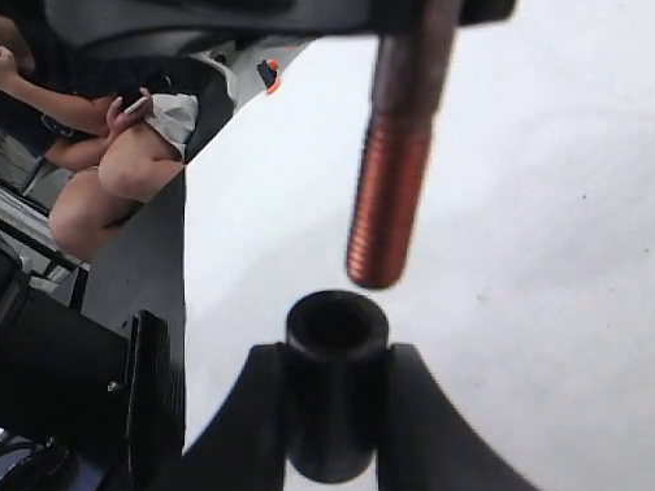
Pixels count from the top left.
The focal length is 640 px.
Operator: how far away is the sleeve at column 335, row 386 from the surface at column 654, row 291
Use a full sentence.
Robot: Taking depth into account, the surface at column 654, row 291 and the sleeve at column 335, row 386 are 18 centimetres apart.
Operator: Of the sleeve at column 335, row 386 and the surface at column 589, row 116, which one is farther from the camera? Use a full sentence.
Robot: In this photo, of the surface at column 589, row 116 and the sleeve at column 335, row 386, the more distant one is the surface at column 589, row 116.
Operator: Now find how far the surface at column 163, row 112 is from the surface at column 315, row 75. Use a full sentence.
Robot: As the crow flies, the surface at column 315, row 75 to the surface at column 163, row 112 is 122 centimetres.
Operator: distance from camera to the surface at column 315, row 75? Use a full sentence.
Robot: In camera coordinates, the surface at column 315, row 75 has a depth of 57 centimetres.
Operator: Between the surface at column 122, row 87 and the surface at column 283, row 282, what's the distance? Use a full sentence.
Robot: The surface at column 283, row 282 lies at a distance from the surface at column 122, row 87 of about 141 centimetres.
